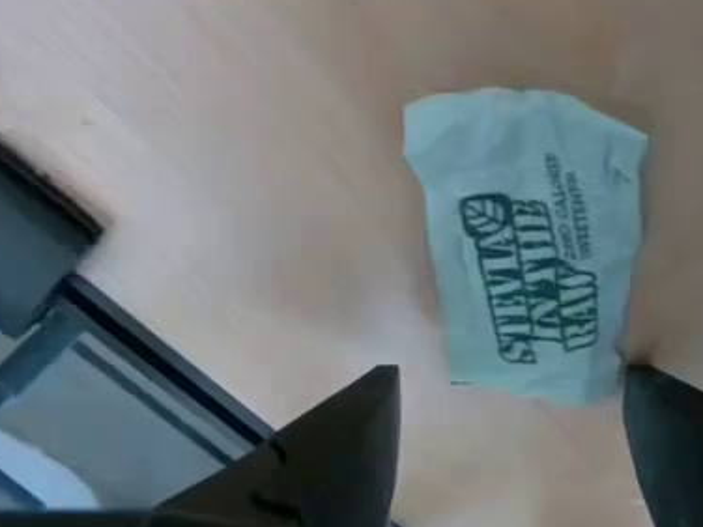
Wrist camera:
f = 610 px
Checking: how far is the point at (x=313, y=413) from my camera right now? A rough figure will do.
Roughly 0.08m.

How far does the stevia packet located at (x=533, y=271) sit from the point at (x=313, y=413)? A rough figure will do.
Roughly 0.04m.

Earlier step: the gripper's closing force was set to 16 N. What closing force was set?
The closing force was set to 16 N.

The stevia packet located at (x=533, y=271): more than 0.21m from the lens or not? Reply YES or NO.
NO.

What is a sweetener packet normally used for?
Sweetening drinks or food.

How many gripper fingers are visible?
Two gripper fingers.

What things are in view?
A pale green-blue packet with dark print on a light wooden-looking surface, dark gripper fingers, and a dark-edged grey object at the left.

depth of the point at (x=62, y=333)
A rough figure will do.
Roughly 0.14m.

